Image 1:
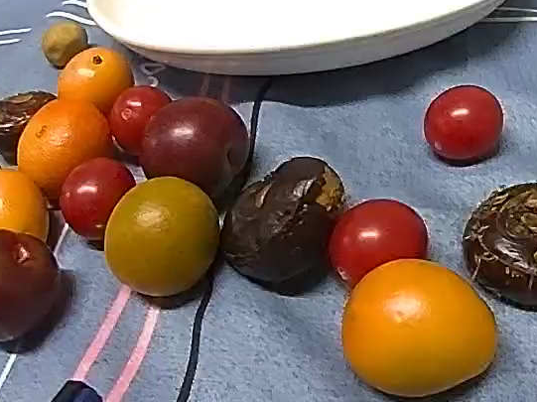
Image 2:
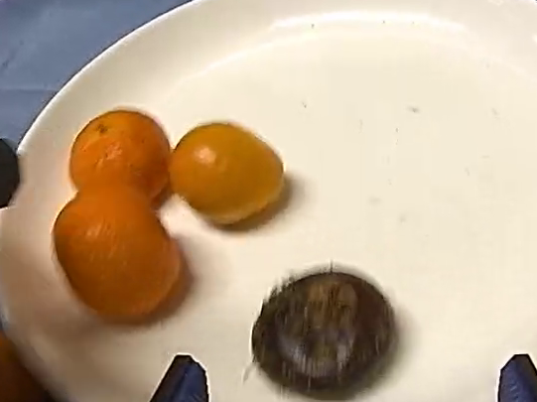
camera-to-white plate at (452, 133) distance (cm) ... 24.9
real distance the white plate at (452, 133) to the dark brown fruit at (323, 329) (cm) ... 11.5
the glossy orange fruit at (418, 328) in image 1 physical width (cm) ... 4.0
